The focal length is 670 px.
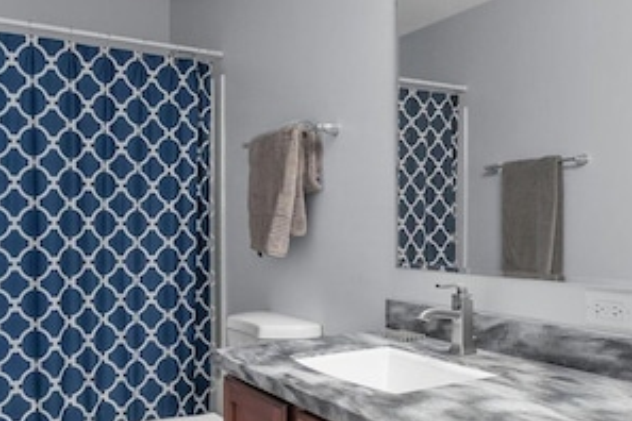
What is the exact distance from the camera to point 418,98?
194 cm

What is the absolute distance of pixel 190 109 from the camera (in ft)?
10.4

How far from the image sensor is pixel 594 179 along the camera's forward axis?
1.45 meters

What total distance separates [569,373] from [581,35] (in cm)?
75

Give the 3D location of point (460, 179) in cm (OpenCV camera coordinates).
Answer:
(40, -9, 183)

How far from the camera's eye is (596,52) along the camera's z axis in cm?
144

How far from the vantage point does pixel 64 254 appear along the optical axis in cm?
289

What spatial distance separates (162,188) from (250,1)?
0.92m

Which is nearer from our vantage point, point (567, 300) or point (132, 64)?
point (567, 300)

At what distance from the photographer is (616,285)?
54.6 inches

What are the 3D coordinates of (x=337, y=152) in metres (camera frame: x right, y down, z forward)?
(0.08, -0.20, 2.34)

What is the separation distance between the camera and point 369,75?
2.15m

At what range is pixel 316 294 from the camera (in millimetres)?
2462

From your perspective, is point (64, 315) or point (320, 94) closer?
point (320, 94)

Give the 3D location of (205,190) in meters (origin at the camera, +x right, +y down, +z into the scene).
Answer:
(-0.51, -0.09, 3.20)

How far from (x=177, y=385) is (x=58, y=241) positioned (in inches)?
32.9

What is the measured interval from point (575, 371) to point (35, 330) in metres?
2.21

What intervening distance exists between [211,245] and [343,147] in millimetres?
1149

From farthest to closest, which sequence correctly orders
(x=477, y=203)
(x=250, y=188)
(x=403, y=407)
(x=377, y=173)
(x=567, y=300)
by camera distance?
(x=250, y=188)
(x=377, y=173)
(x=477, y=203)
(x=567, y=300)
(x=403, y=407)

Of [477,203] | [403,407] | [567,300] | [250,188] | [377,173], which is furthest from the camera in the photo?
[250,188]

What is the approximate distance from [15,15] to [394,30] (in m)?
2.36

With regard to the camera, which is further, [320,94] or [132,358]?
[132,358]

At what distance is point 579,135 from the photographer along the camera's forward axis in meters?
1.48
